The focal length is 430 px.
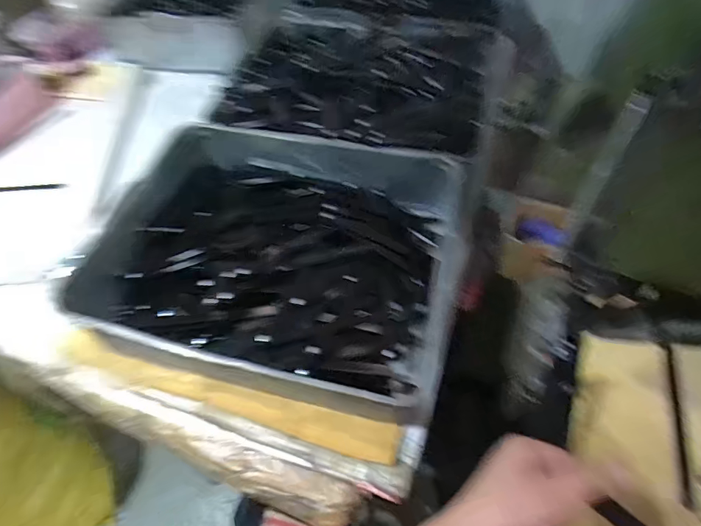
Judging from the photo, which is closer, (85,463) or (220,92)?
(220,92)

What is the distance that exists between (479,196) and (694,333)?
0.501m

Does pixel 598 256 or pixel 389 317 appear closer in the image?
pixel 598 256

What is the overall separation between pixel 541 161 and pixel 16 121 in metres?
1.144

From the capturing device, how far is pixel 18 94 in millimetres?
1007

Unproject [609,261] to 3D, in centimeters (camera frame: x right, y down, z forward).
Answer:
(22.5, -0.1, 37.6)

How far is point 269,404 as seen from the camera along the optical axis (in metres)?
0.624

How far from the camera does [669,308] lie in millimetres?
326

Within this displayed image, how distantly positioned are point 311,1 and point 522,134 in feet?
2.203

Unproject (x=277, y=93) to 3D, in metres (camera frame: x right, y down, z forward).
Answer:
(-0.141, -0.328, 0.833)

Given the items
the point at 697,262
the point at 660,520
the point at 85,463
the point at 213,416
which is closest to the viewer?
the point at 697,262

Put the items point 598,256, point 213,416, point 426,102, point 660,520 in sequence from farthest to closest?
1. point 426,102
2. point 213,416
3. point 660,520
4. point 598,256

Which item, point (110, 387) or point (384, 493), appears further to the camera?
point (110, 387)

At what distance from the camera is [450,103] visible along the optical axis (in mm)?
788

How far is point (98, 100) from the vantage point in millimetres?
1124

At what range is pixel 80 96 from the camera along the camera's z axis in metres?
1.120

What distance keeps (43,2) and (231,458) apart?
133.5 centimetres

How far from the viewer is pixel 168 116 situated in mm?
1069

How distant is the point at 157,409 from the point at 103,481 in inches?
33.07

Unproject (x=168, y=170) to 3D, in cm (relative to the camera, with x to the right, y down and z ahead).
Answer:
(-30.9, -15.7, 73.1)

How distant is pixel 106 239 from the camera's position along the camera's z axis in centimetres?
64.8

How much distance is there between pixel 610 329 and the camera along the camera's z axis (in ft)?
1.186

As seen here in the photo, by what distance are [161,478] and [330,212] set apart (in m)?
1.079
